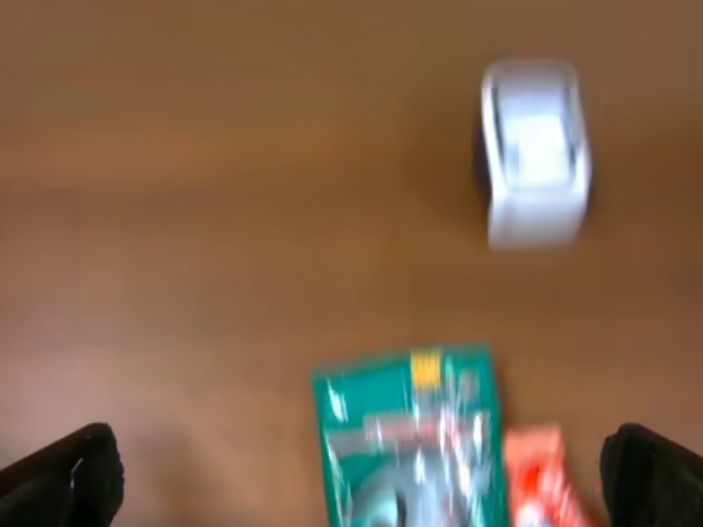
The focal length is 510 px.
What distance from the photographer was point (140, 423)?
1.334ft

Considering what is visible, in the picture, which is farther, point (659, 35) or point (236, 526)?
point (659, 35)

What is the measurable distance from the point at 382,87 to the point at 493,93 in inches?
4.50

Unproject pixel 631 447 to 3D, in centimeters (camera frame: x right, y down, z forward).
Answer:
(5.0, 3.3, 8.9)

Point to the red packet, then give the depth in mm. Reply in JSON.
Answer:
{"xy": [541, 491], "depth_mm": 349}

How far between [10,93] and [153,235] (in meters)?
0.203

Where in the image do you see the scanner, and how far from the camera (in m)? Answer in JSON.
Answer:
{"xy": [533, 153], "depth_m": 0.455}

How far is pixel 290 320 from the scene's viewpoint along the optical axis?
45.2 cm

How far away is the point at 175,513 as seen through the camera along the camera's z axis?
0.371m

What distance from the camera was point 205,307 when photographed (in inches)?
18.15

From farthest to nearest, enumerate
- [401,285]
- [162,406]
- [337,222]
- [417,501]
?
[337,222]
[401,285]
[162,406]
[417,501]

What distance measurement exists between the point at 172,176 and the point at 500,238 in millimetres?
344

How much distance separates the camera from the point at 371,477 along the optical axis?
14.24 inches

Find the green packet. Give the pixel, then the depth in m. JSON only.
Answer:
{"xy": [406, 444], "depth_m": 0.374}

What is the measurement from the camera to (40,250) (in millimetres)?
498

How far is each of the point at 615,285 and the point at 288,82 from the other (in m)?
0.372

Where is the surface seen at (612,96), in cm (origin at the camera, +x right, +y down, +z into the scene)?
(28.3, -18.1, 54.2)

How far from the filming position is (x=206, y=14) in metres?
0.454

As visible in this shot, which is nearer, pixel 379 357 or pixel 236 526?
pixel 236 526

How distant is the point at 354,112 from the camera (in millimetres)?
552
